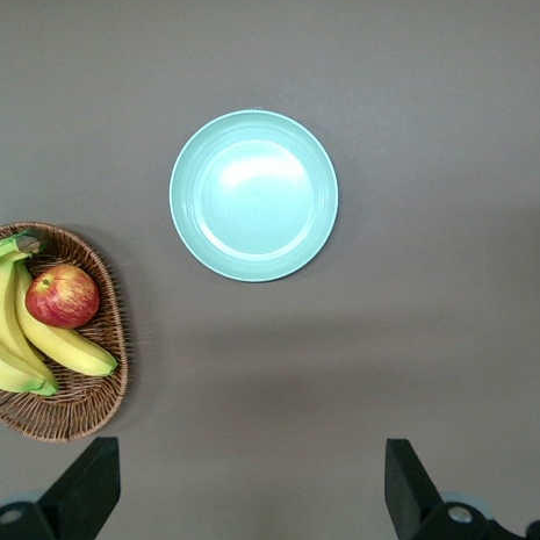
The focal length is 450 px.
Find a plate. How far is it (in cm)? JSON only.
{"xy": [253, 185], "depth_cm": 54.1}
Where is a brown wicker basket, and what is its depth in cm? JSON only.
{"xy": [86, 401], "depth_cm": 58.6}
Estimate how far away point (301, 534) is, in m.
0.61
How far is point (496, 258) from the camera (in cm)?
54.3
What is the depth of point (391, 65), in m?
0.52
